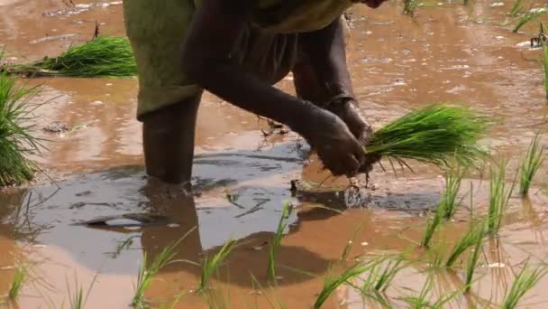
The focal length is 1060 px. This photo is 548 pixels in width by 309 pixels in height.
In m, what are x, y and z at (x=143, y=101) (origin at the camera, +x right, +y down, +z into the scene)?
(-0.44, -0.18, 3.58)

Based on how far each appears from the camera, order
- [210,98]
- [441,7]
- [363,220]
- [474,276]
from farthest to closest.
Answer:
[441,7]
[210,98]
[363,220]
[474,276]

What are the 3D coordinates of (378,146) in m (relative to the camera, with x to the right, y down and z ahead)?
(0.34, -0.03, 3.48)

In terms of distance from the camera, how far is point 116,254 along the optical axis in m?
3.08

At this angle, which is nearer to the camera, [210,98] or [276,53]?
[276,53]

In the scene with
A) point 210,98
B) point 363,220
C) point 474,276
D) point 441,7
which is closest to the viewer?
point 474,276

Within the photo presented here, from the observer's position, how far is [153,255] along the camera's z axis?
309 centimetres

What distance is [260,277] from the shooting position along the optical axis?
287cm

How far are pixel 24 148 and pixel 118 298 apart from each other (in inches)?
47.5

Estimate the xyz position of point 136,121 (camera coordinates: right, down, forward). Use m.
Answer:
(-0.59, -0.14, 4.54)

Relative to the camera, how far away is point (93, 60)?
17.4ft

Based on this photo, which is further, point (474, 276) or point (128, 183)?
point (128, 183)

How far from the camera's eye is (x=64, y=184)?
376cm

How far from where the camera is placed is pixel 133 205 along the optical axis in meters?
3.54

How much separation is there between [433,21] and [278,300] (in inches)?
150

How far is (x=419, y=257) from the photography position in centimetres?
289

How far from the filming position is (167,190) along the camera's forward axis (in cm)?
362

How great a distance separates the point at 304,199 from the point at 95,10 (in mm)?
3533

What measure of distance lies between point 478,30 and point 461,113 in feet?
7.79

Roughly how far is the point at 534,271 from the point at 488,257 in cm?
26

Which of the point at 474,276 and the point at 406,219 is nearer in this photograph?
the point at 474,276

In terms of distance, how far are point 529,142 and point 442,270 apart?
127cm

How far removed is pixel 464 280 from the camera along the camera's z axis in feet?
9.09
